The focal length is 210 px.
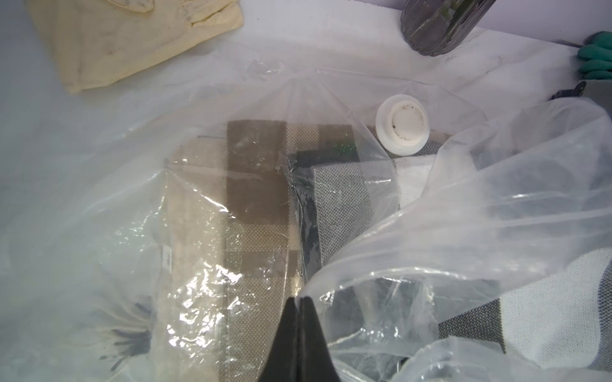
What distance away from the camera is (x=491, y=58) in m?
0.359

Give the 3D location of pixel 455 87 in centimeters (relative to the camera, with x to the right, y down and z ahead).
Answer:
(24.2, -15.0, 33.9)

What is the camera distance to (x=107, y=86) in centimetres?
26.4

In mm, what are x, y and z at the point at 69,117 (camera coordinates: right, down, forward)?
(-276, -78, 252)

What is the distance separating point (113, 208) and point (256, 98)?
0.688 feet

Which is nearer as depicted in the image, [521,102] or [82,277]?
[82,277]

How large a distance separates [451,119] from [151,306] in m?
0.462

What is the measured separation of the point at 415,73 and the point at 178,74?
342mm

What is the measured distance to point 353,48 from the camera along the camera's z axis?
1.057 feet

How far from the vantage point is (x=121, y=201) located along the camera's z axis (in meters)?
0.246

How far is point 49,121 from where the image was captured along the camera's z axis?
248 millimetres

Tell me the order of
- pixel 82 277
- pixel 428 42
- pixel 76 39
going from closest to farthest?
pixel 82 277 < pixel 76 39 < pixel 428 42

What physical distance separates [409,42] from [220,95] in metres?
0.298

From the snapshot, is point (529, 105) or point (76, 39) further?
point (529, 105)

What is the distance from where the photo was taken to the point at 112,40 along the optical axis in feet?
0.867

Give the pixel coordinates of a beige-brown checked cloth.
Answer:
(255, 198)

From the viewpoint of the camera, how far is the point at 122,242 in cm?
24.0

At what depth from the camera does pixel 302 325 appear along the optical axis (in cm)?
7.6
